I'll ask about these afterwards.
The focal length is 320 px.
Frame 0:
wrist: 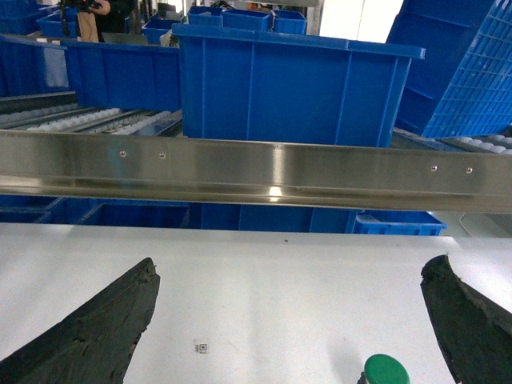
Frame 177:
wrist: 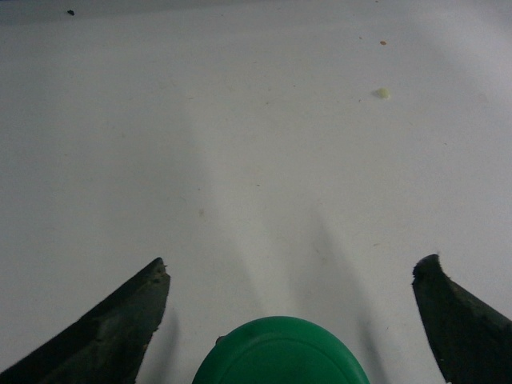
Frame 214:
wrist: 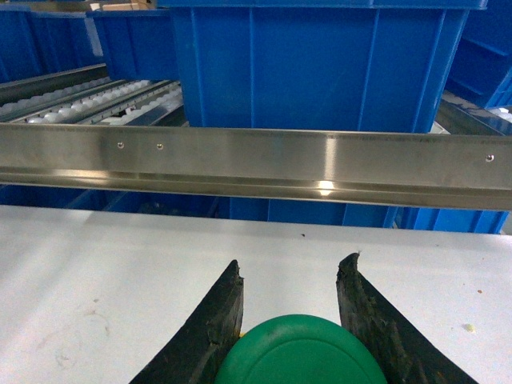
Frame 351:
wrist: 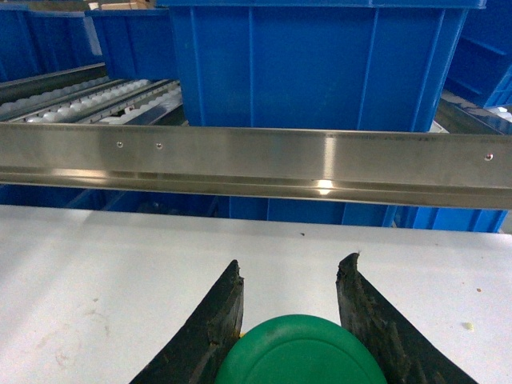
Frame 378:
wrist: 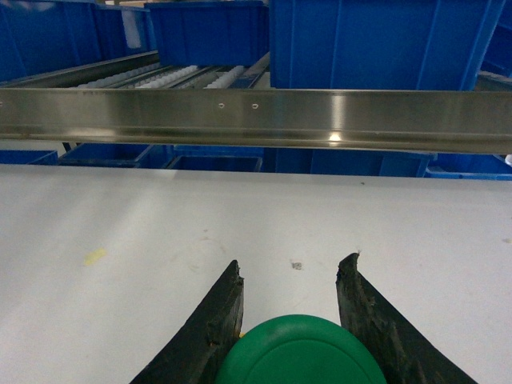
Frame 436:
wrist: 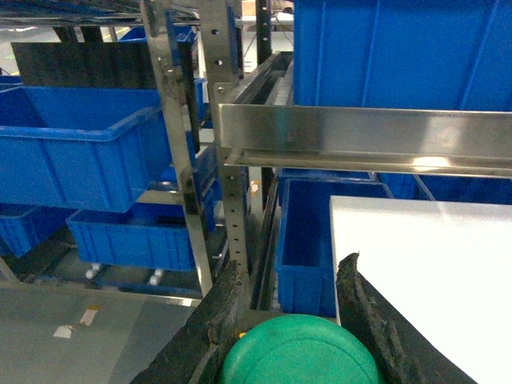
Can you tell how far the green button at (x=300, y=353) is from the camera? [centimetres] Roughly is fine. It's about 7 centimeters away.
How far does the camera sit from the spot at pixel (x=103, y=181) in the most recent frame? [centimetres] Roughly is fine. Estimated at 59 centimeters.
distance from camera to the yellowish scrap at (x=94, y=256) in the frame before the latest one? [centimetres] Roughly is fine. Roughly 47 centimeters from the viewpoint.
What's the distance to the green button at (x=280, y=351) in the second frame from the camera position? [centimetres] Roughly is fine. About 8 centimeters.
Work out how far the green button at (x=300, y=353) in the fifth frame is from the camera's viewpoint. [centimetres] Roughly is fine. Maybe 7 centimeters.
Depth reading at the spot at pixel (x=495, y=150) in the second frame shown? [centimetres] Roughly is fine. Roughly 21 centimeters.
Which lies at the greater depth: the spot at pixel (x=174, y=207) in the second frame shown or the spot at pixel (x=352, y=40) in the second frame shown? That's the spot at pixel (x=352, y=40) in the second frame shown.
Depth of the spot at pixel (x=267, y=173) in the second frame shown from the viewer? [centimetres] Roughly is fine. Approximately 18 centimeters.
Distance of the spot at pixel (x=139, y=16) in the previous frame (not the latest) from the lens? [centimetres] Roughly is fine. I'd say 115 centimeters.
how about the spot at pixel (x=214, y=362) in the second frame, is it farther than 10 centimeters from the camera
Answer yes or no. no
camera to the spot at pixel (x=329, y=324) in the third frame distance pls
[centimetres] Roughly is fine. 8 centimeters or so.
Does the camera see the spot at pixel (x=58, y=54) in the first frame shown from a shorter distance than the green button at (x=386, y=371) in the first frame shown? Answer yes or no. no
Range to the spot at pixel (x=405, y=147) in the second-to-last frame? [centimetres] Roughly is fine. The depth is 53 centimeters.
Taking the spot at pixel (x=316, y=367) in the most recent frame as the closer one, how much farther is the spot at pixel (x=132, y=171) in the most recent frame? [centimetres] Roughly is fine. My estimate is 56 centimeters.
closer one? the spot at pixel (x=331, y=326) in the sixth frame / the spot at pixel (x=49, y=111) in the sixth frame Looks like the spot at pixel (x=331, y=326) in the sixth frame.
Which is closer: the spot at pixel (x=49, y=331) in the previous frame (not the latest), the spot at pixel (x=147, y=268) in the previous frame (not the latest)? Should be the spot at pixel (x=49, y=331) in the previous frame (not the latest).
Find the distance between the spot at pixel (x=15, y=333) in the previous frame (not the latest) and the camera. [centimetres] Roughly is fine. I'd say 38 centimeters.
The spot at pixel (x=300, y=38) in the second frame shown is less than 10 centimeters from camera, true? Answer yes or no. no
